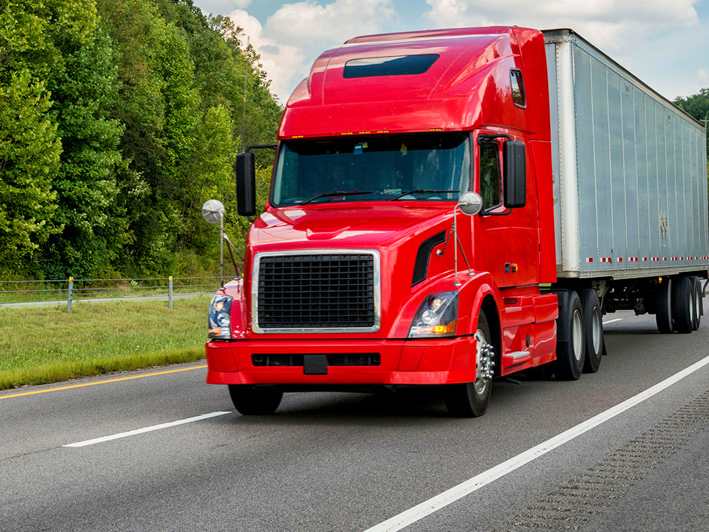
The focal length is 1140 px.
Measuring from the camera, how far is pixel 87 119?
4735 cm

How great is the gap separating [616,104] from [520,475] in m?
9.97

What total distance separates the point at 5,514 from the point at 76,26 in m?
41.6

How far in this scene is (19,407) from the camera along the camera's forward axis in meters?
12.3

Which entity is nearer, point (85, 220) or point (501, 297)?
point (501, 297)

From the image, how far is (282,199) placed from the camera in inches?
452

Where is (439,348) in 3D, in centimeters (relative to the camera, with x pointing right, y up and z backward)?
(75, -73, -1026)

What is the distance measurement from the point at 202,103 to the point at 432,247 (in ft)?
231

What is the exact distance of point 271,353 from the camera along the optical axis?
10472 millimetres

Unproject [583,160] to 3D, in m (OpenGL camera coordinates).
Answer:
(2.93, 1.36, -14.82)

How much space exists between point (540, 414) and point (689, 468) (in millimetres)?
2932

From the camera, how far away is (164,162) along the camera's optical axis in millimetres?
58093

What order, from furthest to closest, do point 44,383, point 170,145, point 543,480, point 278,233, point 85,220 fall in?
point 170,145 > point 85,220 > point 44,383 > point 278,233 > point 543,480

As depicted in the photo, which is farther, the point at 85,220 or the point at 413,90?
the point at 85,220

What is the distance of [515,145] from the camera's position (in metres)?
11.8

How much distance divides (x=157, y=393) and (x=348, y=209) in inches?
158

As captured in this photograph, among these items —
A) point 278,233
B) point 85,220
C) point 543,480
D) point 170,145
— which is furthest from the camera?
point 170,145

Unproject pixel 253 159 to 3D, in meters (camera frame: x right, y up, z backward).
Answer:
(-1.03, 1.09, -11.61)

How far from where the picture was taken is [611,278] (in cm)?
1655

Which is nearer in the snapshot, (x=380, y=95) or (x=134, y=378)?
(x=380, y=95)

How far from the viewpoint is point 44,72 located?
149ft

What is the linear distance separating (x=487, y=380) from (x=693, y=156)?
1525 cm

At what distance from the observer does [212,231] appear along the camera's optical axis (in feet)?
223
